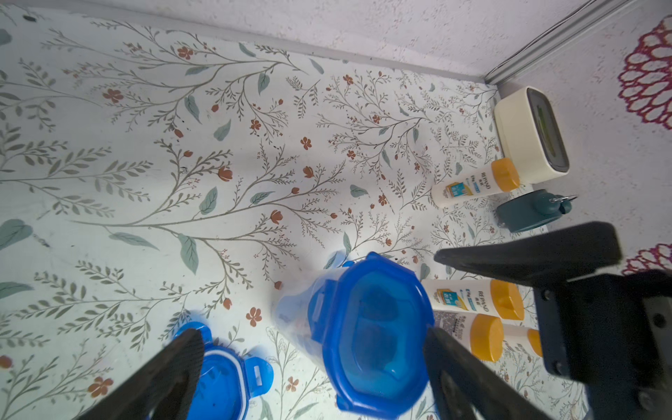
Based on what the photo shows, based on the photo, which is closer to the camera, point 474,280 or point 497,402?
point 497,402

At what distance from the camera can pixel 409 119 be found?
0.422 metres

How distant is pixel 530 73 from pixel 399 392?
788 mm

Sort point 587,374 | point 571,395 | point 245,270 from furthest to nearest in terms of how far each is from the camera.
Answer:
1. point 571,395
2. point 245,270
3. point 587,374

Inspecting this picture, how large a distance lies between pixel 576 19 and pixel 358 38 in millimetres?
497

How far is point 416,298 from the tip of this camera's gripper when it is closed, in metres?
0.099

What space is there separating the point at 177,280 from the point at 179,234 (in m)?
0.041

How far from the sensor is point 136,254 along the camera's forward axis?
215 mm

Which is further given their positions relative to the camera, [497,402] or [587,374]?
[587,374]

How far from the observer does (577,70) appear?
20.78 inches

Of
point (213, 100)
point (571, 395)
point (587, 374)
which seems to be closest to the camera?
point (587, 374)

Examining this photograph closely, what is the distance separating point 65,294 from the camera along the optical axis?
19.0cm

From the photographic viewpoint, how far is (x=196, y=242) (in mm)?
237

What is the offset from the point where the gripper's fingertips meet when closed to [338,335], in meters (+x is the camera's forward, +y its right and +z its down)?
(0.035, 0.011, 0.016)

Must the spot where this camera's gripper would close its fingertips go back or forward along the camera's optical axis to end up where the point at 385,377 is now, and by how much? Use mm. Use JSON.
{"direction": "forward", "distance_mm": 51}

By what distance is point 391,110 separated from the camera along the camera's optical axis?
40.6 cm

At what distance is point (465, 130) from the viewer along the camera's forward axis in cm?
50.1

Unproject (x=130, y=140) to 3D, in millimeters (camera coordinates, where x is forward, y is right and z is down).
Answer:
(232, -187, -63)

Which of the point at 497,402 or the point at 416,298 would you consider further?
the point at 416,298

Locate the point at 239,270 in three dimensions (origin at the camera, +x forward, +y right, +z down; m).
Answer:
(0.248, -0.084, 0.061)

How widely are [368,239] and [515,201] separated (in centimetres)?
34.3

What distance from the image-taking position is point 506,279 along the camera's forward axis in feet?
0.501

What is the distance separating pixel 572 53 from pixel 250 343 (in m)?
0.840

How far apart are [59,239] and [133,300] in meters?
0.075

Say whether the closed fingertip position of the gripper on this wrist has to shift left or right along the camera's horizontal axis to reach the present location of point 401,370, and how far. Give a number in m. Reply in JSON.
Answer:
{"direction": "right", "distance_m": 0.053}

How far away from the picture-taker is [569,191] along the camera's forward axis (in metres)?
0.561

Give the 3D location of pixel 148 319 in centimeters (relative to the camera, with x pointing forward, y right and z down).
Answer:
(20.9, -15.1, 9.3)
